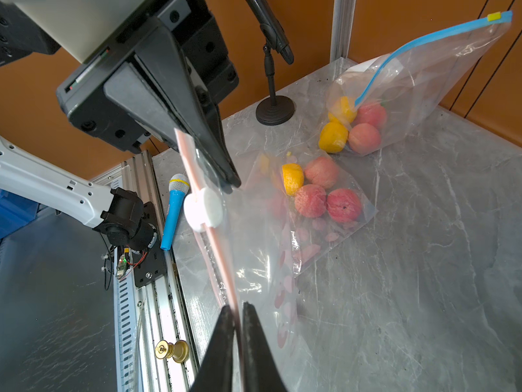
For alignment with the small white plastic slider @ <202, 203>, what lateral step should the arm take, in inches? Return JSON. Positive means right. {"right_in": -0.6}
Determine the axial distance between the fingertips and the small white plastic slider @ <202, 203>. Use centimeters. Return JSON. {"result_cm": 1.3}
